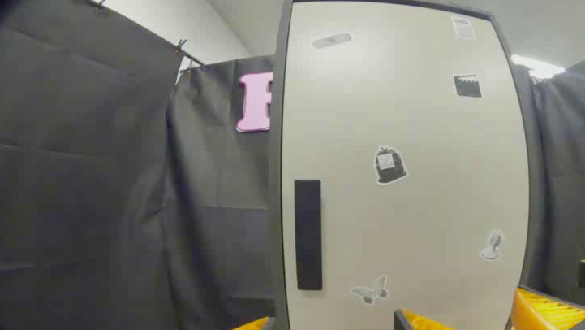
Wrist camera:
How much distance separates the camera from point x=249, y=97?
A. 177 mm
B. 335 mm
C. 1203 mm
D. 635 mm
=> C
For point x=218, y=89 and point x=278, y=72, which is farther from the camera?
A. point x=218, y=89
B. point x=278, y=72
=> A
Which has the lower depth value, point x=346, y=62 or point x=149, y=308?
A. point x=346, y=62
B. point x=149, y=308
=> A
